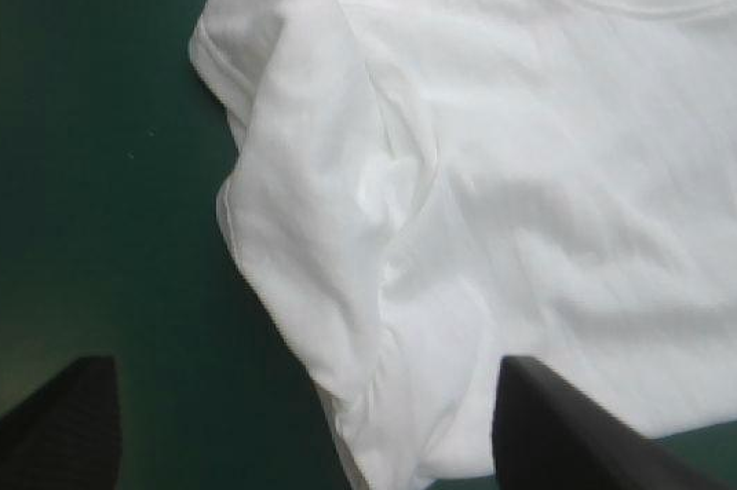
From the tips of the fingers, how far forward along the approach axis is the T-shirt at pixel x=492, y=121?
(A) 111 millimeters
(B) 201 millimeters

B

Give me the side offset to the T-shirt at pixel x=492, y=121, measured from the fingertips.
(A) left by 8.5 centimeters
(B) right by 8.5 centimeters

B

